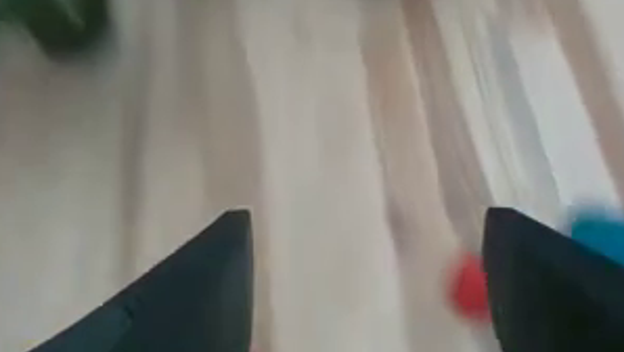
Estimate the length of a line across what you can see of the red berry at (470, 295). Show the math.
Actual size ≈ 4.5 cm
Opposite edges: (470, 254), (470, 319)
Size in pixels = 319 − 254 = 65 px
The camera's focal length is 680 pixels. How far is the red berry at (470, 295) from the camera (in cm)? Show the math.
Distance = focal length × actual size ÷ size in pixels = 680 × 4.5 ÷ 65 = 47.1 cm
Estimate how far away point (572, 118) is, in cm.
54.6
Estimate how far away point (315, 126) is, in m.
0.538
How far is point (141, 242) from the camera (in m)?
0.479
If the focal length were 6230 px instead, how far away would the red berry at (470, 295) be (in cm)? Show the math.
Distance = focal length × actual size ÷ size in pixels = 6230 × 4.5 ÷ 65 = 431.3 cm
